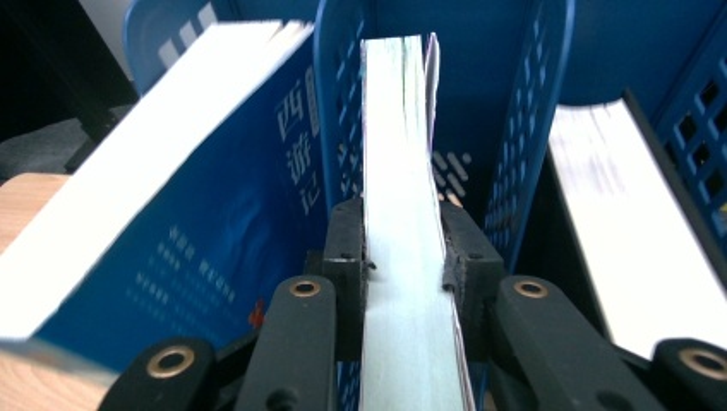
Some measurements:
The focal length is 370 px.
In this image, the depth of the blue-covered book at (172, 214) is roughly 131 mm.
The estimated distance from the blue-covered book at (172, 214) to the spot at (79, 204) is 28 mm.
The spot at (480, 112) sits 235 mm from the camera.
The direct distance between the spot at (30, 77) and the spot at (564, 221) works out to 1714 mm.
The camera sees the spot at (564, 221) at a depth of 140 mm.
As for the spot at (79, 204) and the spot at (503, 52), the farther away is the spot at (503, 52).
